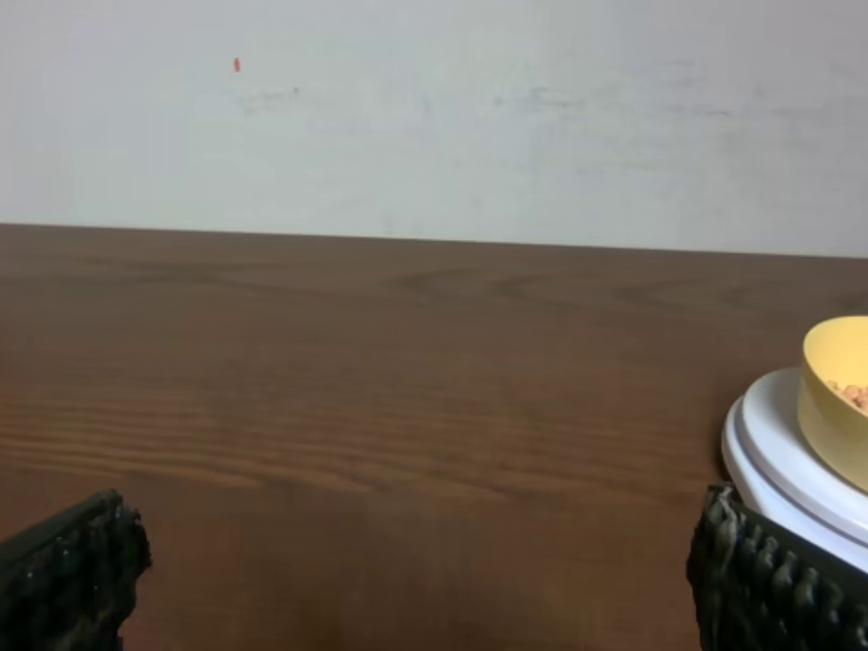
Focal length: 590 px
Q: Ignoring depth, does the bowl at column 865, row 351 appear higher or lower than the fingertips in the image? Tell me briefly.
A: In the image, the bowl at column 865, row 351 appears higher than the fingertips.
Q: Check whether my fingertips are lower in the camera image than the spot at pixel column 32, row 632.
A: No.
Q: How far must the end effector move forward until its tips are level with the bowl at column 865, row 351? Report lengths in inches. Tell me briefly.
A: 8.7 inches along the approach axis.
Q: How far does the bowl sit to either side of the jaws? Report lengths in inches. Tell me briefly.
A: 9.9 inches right, more or less.
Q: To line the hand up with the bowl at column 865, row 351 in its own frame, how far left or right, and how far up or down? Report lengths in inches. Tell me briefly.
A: Shift 9.9 inches right and 3.4 inches down.
